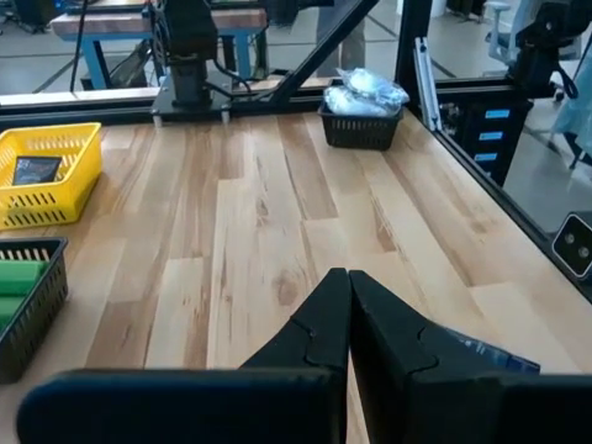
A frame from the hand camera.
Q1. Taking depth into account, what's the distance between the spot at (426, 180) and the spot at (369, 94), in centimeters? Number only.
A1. 15

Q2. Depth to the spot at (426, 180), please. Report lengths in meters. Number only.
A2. 0.49

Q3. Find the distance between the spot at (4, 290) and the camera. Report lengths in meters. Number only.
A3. 0.30

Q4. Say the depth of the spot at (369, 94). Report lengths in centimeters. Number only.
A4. 54

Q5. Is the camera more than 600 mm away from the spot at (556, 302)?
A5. no

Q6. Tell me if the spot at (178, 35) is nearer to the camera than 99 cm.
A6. yes

